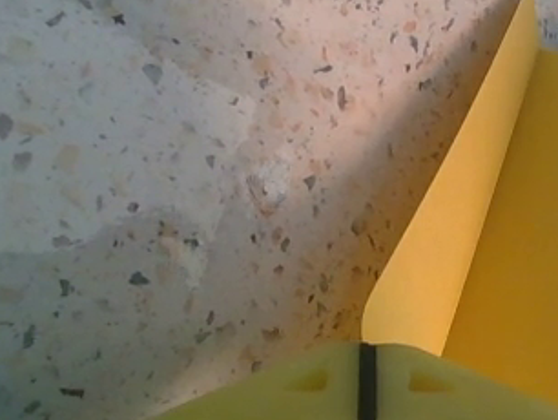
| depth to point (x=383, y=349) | 8.8 cm |
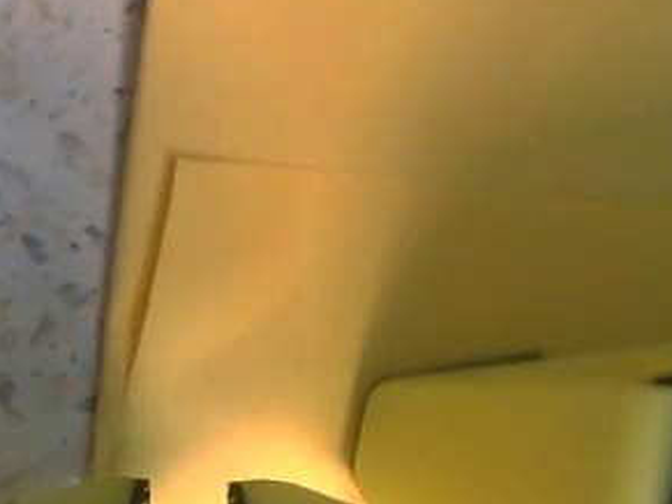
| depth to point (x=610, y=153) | 16.3 cm |
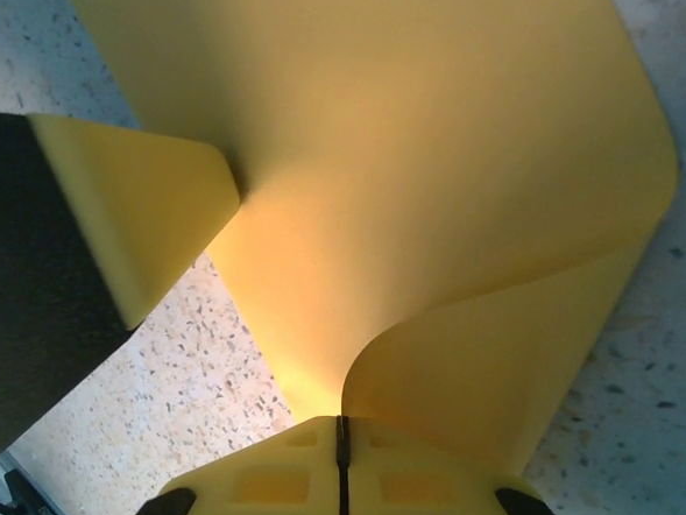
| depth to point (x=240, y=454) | 7.1 cm |
